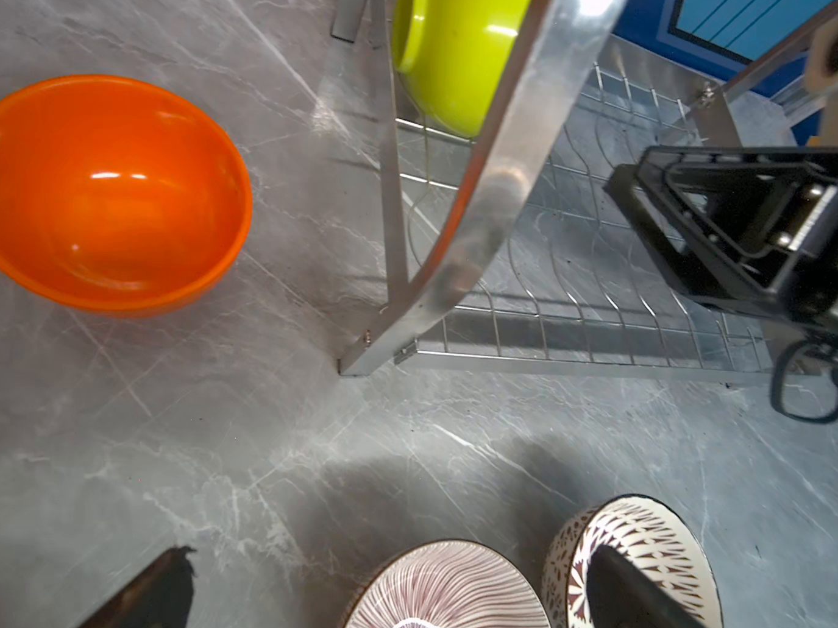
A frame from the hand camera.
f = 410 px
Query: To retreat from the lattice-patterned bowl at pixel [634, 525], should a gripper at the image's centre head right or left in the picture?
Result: left
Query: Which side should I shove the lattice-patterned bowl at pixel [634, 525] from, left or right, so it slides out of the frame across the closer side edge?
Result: left
